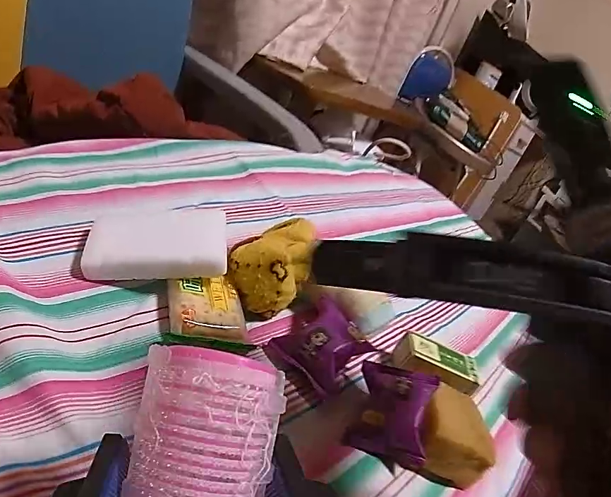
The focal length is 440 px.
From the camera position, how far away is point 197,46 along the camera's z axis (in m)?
1.004

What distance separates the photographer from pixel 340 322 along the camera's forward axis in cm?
29.4

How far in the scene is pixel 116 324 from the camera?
24.5 centimetres

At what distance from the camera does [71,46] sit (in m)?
0.728

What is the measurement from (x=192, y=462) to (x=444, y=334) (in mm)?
365

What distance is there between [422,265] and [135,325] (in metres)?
0.192

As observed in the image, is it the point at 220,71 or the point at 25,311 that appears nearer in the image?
the point at 25,311

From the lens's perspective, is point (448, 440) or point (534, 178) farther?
point (534, 178)

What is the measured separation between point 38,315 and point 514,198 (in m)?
2.780

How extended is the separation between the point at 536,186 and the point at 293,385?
9.160 feet

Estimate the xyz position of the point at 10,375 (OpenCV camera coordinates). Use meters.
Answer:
(-0.146, 0.060, 0.174)

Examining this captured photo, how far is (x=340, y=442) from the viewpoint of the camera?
252 mm

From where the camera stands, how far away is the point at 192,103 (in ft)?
3.308

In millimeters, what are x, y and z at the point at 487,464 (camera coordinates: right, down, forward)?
(134, 136, 253)

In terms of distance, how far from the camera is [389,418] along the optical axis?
253 millimetres

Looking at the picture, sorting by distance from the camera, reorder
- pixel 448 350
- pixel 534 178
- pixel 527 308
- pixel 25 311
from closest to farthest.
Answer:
pixel 527 308 < pixel 25 311 < pixel 448 350 < pixel 534 178

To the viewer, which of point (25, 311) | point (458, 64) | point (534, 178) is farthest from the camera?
point (534, 178)

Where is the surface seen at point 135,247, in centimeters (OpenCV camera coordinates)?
(-11.0, -0.2, 27.1)

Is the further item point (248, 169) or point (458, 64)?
point (458, 64)

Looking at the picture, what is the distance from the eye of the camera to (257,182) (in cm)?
47.2

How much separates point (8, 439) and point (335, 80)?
120.1 cm

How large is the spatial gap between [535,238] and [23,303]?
99.68 inches

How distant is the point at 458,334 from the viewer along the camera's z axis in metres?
0.423
